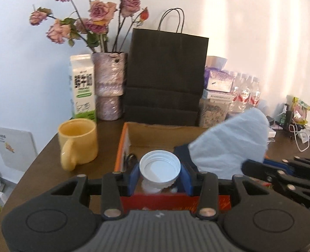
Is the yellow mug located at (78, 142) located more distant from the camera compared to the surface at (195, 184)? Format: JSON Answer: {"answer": true}
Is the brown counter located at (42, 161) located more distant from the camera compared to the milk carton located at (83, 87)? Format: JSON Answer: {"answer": false}
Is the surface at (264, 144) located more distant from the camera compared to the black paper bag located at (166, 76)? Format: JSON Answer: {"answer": false}
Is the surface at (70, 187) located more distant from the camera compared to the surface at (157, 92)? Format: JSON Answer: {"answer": false}
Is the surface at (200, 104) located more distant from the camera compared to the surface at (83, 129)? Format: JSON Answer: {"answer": true}
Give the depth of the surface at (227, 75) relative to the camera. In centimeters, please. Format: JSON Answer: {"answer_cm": 49.6}
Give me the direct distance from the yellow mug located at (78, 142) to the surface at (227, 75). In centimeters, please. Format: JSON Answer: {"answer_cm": 49.2}
